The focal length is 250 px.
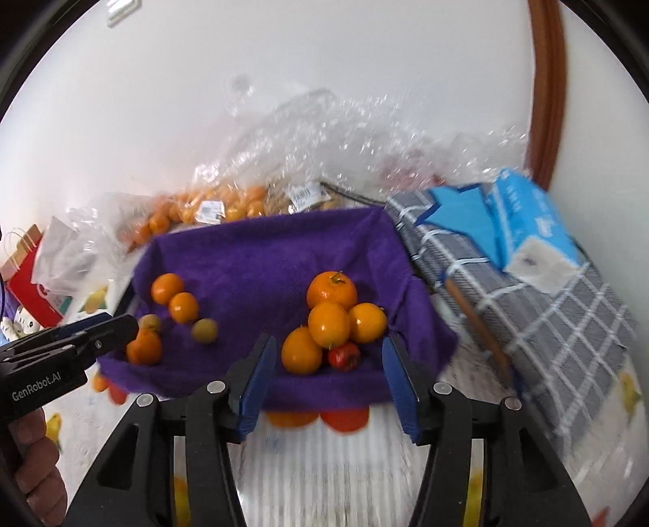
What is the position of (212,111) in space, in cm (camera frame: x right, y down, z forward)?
(-20.1, -28.5, 32.8)

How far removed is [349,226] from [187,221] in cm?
28.2

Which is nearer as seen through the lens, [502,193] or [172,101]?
[502,193]

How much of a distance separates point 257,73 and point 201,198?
233 mm

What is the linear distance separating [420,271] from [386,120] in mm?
264

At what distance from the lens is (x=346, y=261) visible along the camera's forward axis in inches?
10.35

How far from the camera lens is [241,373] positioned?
8.2cm

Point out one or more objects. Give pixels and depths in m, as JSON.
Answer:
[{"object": "orange", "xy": [329, 324], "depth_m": 0.179}]

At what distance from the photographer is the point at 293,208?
0.32 meters

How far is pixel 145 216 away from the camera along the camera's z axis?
0.34 m

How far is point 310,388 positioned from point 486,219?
0.28 metres

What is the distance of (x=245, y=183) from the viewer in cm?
36.2

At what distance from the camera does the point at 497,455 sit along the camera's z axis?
4.7cm

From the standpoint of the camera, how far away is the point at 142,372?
0.518 feet

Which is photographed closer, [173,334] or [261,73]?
[173,334]

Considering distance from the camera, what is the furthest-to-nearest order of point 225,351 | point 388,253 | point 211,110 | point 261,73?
point 211,110, point 261,73, point 388,253, point 225,351

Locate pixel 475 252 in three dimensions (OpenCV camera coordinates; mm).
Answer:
(145, -24, 217)

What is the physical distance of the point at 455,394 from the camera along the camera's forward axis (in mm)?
70
